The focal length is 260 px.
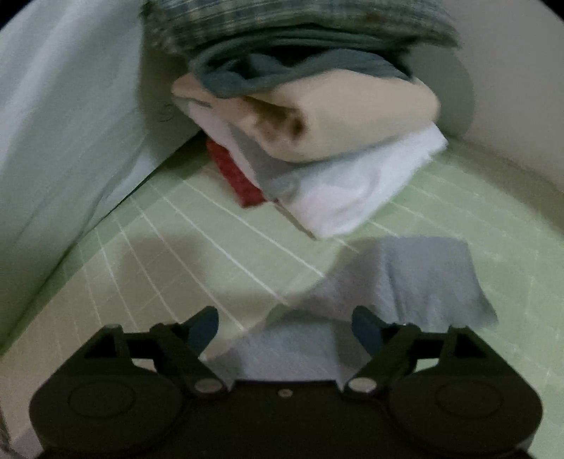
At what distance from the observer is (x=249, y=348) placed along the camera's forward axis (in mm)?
177

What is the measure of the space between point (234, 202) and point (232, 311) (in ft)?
0.437

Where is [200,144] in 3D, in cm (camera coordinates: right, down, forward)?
(-14.5, -16.6, 39.8)

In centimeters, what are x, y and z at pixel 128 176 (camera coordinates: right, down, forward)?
(-22.7, -9.7, 31.6)

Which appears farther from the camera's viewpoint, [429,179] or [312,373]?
[429,179]

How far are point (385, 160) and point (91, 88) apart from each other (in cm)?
32.2

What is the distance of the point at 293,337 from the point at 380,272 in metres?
0.086

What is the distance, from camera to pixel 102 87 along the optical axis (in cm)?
20.3

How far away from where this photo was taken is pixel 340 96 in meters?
0.143

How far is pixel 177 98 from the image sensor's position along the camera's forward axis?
0.937 feet

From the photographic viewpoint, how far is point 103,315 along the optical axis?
212 mm

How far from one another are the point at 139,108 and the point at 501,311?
0.442 metres

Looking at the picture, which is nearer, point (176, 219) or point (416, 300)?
point (416, 300)

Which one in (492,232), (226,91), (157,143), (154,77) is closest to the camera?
(226,91)

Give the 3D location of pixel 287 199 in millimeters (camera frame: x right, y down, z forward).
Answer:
(0, -41, 239)

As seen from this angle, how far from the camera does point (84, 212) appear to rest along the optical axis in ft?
0.929

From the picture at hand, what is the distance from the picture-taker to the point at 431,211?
23.3cm

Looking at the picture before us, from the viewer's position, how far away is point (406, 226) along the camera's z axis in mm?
226

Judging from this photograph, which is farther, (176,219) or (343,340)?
(176,219)

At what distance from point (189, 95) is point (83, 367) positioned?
27.2 cm

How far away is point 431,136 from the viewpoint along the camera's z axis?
0.231 metres

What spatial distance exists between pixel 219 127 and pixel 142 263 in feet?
0.562

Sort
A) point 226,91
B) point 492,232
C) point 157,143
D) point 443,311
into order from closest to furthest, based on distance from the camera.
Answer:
point 226,91 < point 443,311 < point 492,232 < point 157,143
